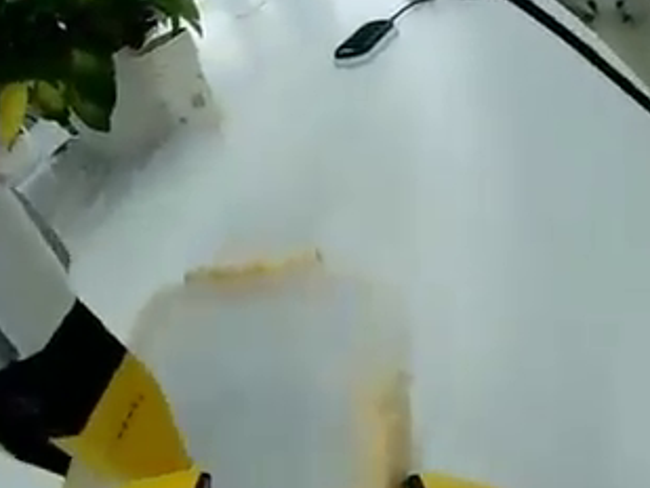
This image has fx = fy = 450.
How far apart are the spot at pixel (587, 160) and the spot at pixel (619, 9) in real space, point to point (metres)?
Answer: 2.885 metres
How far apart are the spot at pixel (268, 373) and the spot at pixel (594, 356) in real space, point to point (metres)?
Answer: 0.166 metres
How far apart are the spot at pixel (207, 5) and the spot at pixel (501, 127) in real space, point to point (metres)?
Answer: 1.306 metres
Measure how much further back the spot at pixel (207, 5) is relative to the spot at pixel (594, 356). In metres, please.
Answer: 1.113 metres
